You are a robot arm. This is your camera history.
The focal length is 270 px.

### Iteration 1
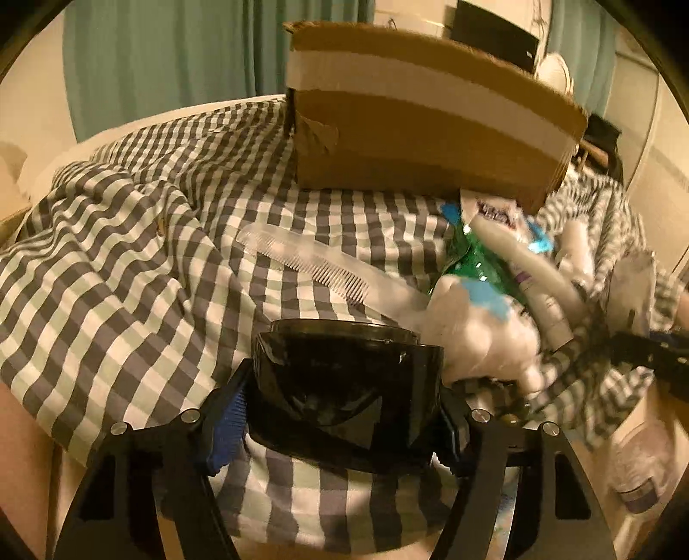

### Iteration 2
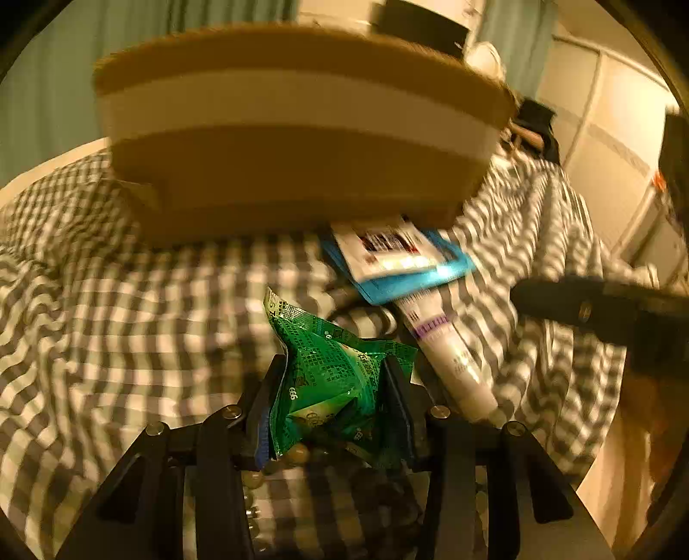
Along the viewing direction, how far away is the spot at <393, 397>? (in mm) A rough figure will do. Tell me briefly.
About 91 millimeters.
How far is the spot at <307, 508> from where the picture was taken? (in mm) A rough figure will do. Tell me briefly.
The spot at <307, 508> sits about 90 millimeters away.
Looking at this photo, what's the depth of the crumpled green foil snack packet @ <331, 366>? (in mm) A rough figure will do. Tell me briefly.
The depth is 102 millimeters.
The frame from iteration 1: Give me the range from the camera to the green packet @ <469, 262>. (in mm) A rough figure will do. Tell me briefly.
The camera is 135 millimeters from the green packet @ <469, 262>.
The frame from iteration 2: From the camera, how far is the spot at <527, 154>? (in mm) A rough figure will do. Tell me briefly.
Maybe 1122 millimeters.
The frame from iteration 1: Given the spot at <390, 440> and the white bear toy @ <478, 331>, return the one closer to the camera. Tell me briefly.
Going with the spot at <390, 440>.
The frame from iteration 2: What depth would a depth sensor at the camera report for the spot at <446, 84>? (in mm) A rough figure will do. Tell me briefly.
Around 107 millimeters.
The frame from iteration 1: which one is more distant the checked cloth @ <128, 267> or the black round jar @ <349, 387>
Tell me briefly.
It's the checked cloth.
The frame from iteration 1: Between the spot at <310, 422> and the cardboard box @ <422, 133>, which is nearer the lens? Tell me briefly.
The spot at <310, 422> is closer.
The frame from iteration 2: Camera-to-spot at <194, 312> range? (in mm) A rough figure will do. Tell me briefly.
Depth: 135 millimeters.
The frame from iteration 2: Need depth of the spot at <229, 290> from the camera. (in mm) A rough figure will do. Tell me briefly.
145 millimeters.
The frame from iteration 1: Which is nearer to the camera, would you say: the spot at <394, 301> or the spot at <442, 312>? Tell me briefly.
the spot at <442, 312>
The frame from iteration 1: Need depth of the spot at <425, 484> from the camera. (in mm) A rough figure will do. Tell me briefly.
Roughly 80 millimeters from the viewpoint.
